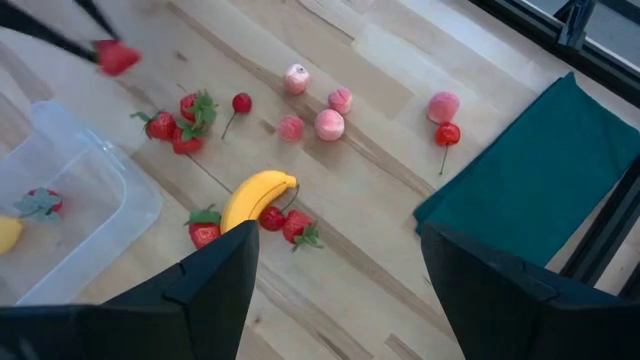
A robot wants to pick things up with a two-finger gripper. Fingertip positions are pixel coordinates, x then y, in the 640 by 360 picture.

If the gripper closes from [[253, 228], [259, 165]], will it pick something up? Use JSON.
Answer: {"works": true}

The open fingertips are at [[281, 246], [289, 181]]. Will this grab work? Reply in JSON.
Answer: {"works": false, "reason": "finger_hits_object"}

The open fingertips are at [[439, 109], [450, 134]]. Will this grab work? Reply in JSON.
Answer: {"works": false, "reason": "too_narrow"}

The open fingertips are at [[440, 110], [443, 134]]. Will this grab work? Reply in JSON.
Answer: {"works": false, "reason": "too_narrow"}

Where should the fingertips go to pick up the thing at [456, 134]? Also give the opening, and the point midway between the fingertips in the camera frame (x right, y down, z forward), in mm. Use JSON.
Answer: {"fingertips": [[418, 122], [463, 121]], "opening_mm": 49, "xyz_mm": [133, -62, 357]}

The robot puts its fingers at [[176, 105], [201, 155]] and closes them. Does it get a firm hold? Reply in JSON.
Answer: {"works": true}

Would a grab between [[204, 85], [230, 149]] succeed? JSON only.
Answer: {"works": false, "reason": "slips"}

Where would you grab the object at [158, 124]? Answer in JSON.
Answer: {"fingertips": [[175, 107], [203, 156]]}

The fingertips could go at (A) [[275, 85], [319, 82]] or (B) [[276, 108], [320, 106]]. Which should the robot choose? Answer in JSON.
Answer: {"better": "A", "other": "misses"}

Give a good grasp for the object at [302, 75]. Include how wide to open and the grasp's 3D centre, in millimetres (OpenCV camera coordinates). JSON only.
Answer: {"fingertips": [[276, 88], [318, 79]], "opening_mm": 50, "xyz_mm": [-25, -108, 373]}

